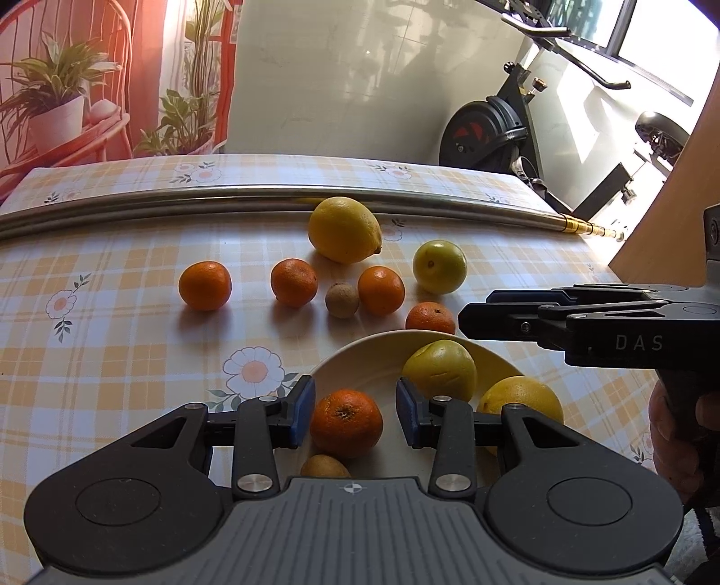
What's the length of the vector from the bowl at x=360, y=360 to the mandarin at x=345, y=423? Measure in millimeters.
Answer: 57 mm.
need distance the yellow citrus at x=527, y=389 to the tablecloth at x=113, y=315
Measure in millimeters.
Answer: 285 mm.
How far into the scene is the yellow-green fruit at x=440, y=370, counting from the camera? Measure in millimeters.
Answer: 186 mm.
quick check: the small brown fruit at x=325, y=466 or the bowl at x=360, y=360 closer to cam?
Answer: The small brown fruit.
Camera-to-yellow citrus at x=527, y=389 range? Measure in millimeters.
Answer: 175 mm.
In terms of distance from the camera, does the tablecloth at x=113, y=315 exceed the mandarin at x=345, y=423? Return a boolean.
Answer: True
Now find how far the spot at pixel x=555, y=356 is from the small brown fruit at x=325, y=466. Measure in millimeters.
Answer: 243 mm.
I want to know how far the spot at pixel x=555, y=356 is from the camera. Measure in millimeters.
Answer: 278 mm.
